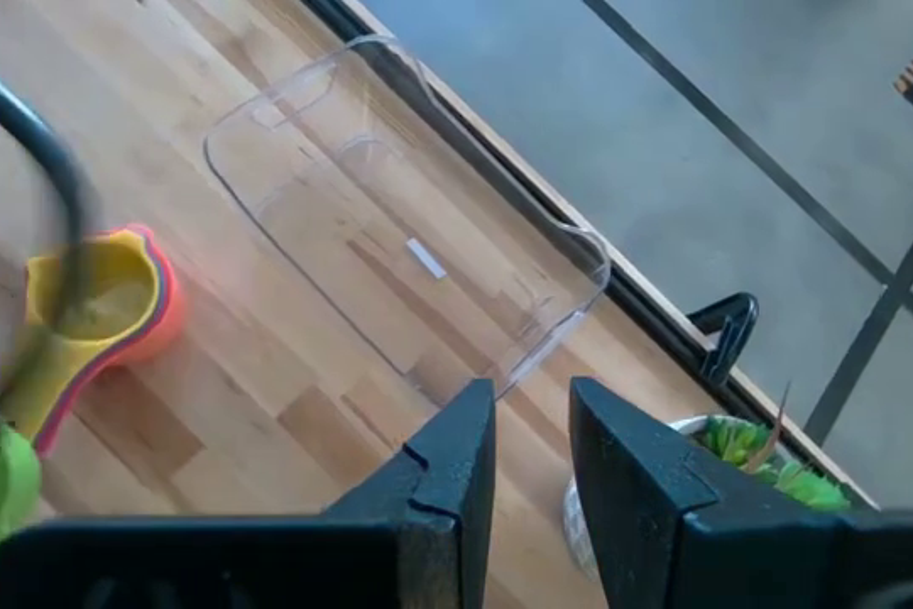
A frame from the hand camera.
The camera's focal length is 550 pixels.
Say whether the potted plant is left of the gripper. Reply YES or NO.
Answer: NO
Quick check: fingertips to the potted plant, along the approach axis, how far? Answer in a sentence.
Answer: The potted plant is 193 millimetres ahead.
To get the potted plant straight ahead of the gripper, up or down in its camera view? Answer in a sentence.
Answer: The gripper should go down.
